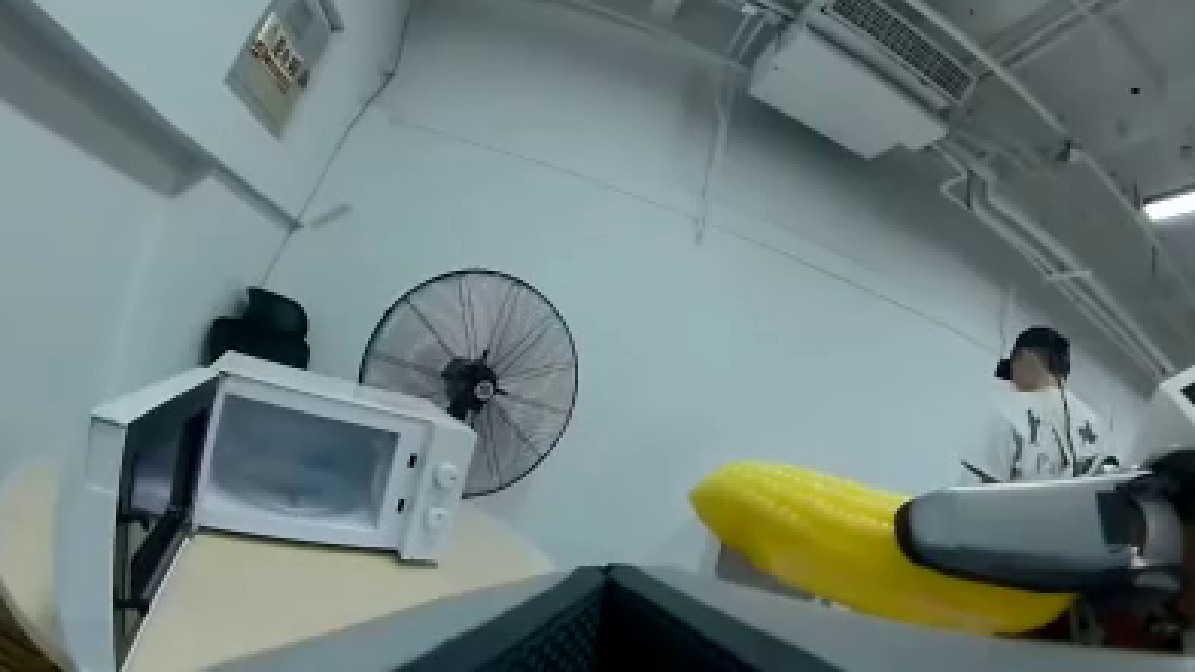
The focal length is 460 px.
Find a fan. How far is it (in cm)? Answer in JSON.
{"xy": [472, 342], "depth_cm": 154.4}
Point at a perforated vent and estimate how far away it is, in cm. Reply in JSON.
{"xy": [849, 7], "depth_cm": 153.3}
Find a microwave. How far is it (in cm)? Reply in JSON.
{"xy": [241, 445], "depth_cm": 58.9}
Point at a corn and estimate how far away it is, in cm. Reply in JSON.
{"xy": [810, 530], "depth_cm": 15.1}
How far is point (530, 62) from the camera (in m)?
2.121
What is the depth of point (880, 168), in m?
2.558
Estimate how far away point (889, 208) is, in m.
2.566
